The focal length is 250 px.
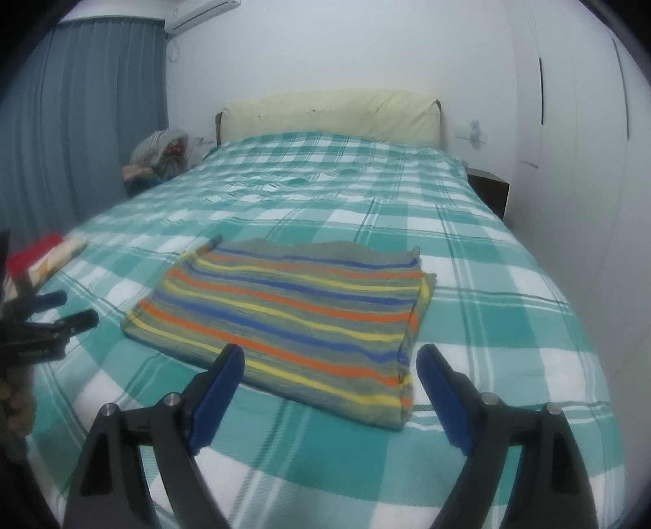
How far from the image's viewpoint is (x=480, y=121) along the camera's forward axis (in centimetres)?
126.6

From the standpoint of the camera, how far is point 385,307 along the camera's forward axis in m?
0.30

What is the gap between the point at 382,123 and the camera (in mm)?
1345

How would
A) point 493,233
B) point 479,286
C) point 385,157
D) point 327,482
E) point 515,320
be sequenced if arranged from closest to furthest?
point 327,482 < point 515,320 < point 479,286 < point 493,233 < point 385,157

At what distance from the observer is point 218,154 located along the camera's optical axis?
1.55 meters

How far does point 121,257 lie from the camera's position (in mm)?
457

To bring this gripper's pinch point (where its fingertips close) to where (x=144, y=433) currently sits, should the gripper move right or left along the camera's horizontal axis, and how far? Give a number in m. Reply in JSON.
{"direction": "left", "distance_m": 0.060}

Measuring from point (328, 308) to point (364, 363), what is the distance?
0.300 ft

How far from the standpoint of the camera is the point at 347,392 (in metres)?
0.21

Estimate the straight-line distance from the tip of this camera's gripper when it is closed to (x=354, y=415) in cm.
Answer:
10.2

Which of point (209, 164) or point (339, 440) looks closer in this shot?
point (339, 440)

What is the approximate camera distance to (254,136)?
1536mm

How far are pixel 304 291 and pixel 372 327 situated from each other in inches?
4.21

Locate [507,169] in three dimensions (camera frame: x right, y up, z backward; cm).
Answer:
(131.9, 82.4, -138.9)

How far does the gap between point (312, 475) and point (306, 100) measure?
185.8cm

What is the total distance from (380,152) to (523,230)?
3.615ft

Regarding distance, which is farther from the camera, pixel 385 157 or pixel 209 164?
pixel 209 164

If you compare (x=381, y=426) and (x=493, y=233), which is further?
(x=493, y=233)

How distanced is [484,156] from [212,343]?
195.5 cm

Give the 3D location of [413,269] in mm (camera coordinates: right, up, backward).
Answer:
(121, 17, -350)

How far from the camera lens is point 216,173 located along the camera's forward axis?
1.31 m

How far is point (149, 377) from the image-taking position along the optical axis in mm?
213

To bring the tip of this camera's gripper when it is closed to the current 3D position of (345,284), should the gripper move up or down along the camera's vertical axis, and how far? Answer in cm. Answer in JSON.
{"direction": "up", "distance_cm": 3.2}

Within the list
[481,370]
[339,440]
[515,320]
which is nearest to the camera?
[339,440]

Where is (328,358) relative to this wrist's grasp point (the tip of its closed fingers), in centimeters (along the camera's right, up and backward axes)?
(-0.2, -4.1, -11.6)

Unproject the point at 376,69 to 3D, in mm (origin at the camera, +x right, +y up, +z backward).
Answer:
(326, 1452, -1249)

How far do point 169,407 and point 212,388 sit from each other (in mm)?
18
